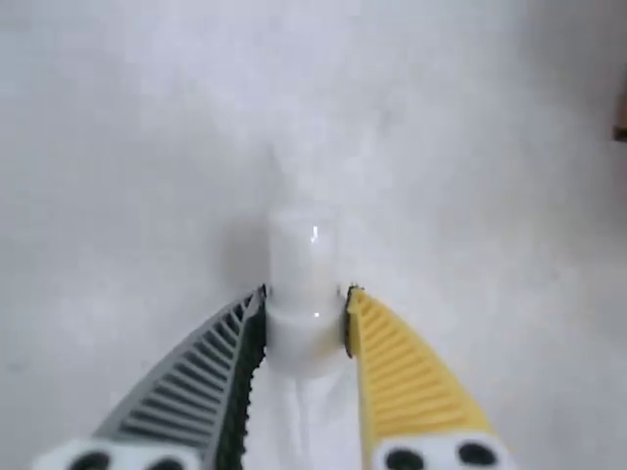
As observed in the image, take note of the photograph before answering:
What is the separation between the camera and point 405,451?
0.075 meters

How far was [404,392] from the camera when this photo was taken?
0.300ft

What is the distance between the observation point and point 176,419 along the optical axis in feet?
0.267

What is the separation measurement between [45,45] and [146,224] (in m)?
0.060

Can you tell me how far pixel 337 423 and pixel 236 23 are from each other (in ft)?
0.434

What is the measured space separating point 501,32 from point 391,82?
35mm

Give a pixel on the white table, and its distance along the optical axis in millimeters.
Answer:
(119, 128), 136 millimeters

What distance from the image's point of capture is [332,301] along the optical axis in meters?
0.121

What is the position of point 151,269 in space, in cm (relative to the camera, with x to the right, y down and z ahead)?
(-5.3, 1.1, 14.3)

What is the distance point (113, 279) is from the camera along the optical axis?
0.144 m

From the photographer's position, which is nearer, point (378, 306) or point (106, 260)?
point (378, 306)

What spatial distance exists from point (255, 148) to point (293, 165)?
1.3 centimetres

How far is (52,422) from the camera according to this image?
5.98 inches

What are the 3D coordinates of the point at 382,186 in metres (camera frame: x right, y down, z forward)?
(0.021, -0.015, 0.138)

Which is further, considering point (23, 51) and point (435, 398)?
point (23, 51)

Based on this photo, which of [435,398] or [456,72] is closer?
[435,398]

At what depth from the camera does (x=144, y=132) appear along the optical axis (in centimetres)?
13.6

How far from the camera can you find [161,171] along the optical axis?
0.138 m
